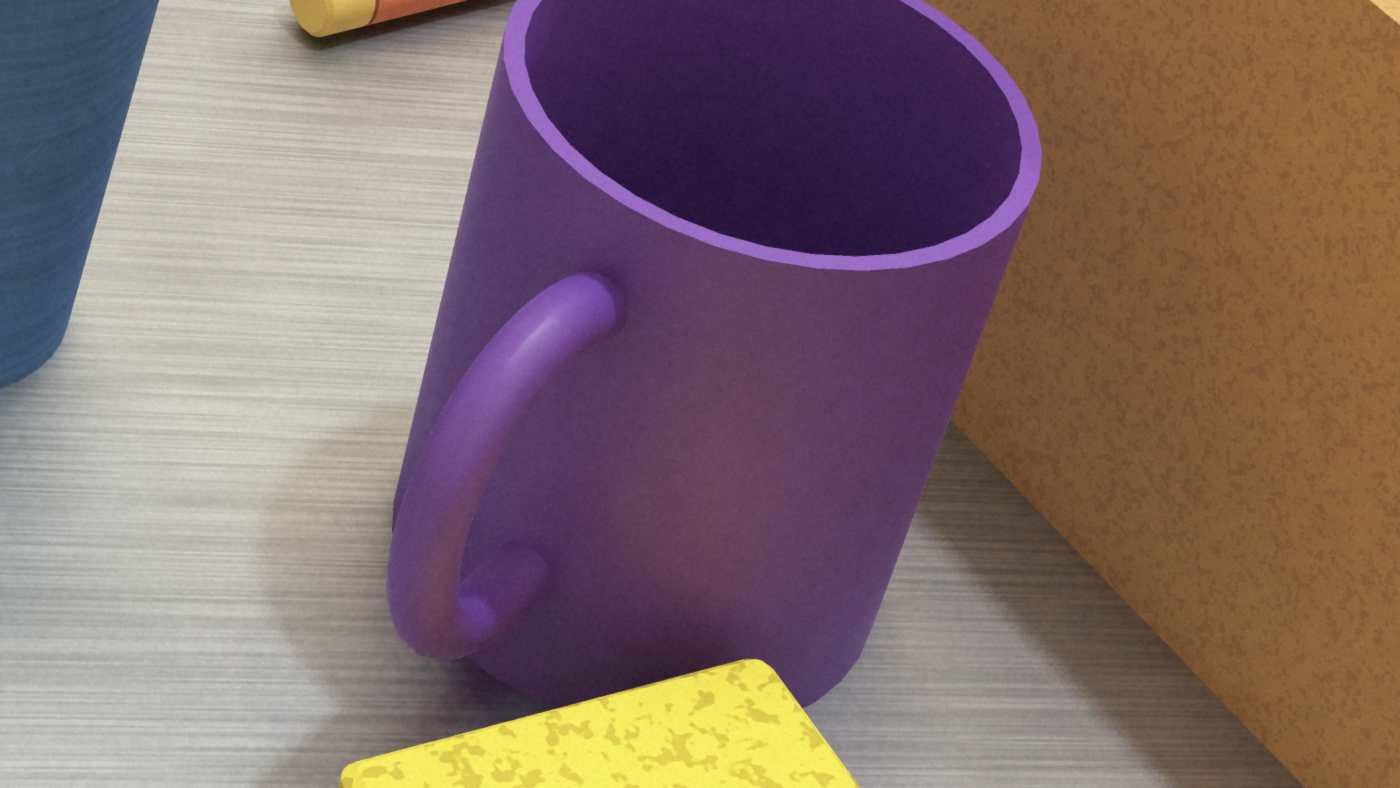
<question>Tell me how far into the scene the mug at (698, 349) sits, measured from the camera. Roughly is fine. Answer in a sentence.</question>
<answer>The estimated depth of the mug at (698, 349) from the camera is 45 cm.</answer>
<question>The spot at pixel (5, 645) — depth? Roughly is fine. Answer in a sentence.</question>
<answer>The distance from the camera to the spot at pixel (5, 645) is 49 cm.</answer>
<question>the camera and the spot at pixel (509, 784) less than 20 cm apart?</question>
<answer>no</answer>
